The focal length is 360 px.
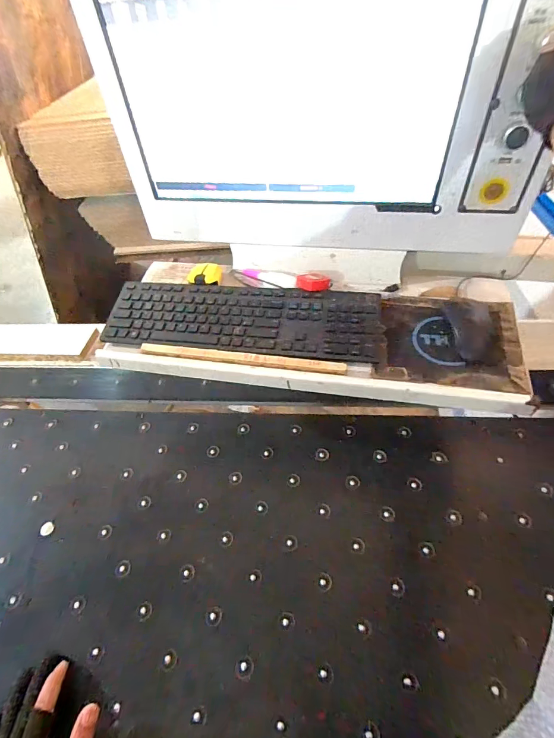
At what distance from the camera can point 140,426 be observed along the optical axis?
70.8 centimetres

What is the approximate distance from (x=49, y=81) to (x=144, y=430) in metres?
1.682

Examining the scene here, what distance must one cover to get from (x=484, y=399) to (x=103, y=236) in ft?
6.101

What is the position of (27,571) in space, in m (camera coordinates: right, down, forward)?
(-0.388, 0.315, 0.563)

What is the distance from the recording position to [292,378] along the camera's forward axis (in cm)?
52.5

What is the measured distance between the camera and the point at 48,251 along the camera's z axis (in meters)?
1.641

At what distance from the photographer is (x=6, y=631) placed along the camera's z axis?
513 mm

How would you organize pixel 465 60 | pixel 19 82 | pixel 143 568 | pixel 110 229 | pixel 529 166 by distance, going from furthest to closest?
pixel 110 229 > pixel 19 82 > pixel 143 568 > pixel 529 166 > pixel 465 60

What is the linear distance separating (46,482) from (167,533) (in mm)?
259

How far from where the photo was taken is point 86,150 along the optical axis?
1.516 m

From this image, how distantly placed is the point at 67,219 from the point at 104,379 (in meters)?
1.221

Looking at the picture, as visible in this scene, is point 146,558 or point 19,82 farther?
point 19,82

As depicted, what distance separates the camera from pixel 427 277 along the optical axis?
0.611 m

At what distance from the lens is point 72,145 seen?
1.469m

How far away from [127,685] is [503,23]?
877 mm

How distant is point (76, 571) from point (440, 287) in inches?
28.38

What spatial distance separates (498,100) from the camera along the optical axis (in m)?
0.428

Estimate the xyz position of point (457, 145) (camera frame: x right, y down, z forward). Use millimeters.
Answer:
(234, -291, 470)

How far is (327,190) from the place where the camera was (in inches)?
21.42

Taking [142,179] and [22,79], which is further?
[22,79]

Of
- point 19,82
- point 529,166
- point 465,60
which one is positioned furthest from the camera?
point 19,82

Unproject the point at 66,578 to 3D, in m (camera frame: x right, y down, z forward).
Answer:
(-0.316, 0.315, 0.543)

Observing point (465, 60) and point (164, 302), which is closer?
point (465, 60)
